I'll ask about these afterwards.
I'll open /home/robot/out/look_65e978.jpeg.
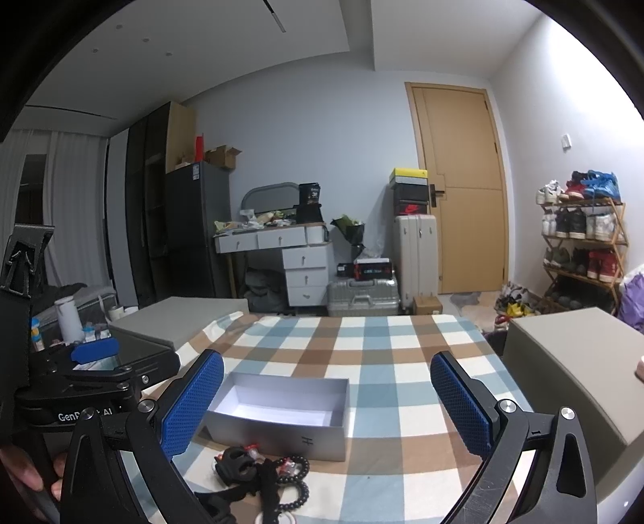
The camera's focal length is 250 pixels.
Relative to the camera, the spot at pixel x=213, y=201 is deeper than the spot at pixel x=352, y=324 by 1.35 m.
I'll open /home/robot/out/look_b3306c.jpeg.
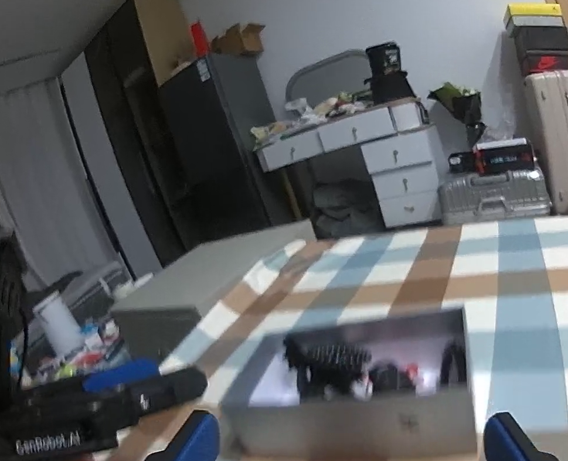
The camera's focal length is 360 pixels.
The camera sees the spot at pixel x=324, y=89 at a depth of 2.15 m.
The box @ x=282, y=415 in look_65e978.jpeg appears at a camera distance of 0.32 m.
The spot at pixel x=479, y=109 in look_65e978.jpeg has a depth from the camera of 1.72 m.
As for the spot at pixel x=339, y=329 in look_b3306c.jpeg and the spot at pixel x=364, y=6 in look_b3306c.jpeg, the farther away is the spot at pixel x=364, y=6 in look_b3306c.jpeg.
